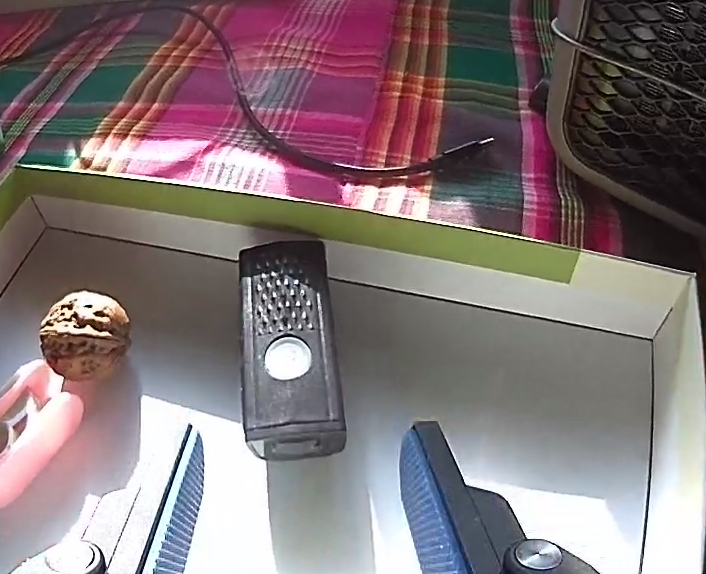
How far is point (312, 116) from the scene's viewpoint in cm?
26.9

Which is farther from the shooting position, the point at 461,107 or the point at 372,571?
the point at 461,107

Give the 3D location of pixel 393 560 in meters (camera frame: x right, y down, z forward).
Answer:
(0.012, 0.073, 0.153)

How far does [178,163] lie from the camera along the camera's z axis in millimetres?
248

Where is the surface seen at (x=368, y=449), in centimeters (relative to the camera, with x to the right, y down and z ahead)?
(0.5, 4.6, 17.3)

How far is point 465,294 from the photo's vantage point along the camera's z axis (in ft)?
0.641

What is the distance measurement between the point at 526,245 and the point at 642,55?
0.080m

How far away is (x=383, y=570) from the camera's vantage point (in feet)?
0.496

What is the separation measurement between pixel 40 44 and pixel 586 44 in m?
0.331

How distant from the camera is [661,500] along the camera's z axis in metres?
0.150

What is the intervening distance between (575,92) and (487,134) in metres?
0.055

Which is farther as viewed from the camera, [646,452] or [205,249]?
[205,249]

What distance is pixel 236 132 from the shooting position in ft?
0.869

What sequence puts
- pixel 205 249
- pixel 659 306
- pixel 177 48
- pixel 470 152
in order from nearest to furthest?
pixel 659 306
pixel 205 249
pixel 470 152
pixel 177 48

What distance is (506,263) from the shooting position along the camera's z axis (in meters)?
0.181

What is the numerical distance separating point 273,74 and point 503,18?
0.142m

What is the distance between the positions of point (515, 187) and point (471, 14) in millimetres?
152

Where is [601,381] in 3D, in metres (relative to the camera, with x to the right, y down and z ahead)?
(0.079, 0.029, 0.182)

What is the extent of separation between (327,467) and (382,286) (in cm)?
6.3

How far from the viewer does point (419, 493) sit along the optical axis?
0.350ft

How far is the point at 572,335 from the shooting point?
0.192 meters

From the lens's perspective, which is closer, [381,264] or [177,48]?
[381,264]

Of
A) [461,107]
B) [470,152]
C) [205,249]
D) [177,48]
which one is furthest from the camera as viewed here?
[177,48]
